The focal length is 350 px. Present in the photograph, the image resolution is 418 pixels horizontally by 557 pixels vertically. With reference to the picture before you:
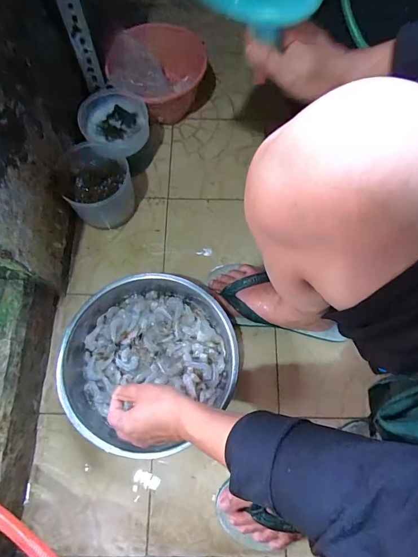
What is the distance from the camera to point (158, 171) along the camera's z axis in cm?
72.7

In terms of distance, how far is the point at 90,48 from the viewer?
635 millimetres

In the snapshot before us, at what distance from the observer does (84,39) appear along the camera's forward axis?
0.619 m

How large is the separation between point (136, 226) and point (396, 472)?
566 millimetres

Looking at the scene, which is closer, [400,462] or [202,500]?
[400,462]

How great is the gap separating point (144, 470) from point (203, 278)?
0.326 metres

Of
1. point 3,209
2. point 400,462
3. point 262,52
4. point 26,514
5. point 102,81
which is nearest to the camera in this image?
point 400,462

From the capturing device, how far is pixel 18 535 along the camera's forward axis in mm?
423

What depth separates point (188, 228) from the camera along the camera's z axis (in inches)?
26.75

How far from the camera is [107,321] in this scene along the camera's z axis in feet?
1.923

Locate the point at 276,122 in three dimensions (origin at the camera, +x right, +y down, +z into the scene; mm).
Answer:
(141, -329, 745)

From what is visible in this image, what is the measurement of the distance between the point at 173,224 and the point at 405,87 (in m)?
0.509

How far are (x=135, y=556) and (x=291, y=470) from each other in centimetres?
38.0

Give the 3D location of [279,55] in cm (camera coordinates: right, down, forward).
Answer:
(6.9, -21.9, 34.8)

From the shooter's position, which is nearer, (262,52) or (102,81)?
(262,52)

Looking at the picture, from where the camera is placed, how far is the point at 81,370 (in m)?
0.561

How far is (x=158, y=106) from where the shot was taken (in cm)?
68.6

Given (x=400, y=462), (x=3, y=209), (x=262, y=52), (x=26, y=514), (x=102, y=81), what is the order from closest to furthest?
(x=400, y=462), (x=262, y=52), (x=3, y=209), (x=26, y=514), (x=102, y=81)

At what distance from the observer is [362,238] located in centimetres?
19.9

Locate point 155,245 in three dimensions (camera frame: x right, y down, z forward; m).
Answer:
(-0.101, -0.061, 0.665)

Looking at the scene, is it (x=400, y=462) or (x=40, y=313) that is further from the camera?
(x=40, y=313)

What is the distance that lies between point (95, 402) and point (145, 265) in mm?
249

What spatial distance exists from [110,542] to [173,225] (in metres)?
0.523
